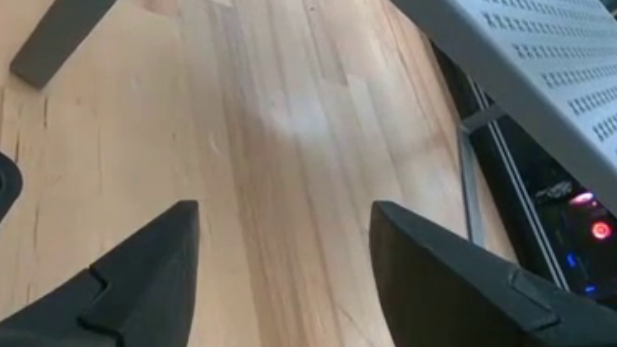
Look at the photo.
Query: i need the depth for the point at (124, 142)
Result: 21.9 cm
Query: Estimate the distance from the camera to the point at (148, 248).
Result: 8.0 cm
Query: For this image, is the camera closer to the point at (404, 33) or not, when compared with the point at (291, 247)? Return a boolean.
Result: False
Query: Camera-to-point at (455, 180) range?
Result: 42.9 cm
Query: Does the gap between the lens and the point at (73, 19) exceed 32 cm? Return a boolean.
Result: False
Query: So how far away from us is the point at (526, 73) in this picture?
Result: 17.0 cm
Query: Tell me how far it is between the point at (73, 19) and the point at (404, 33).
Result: 36.7 cm
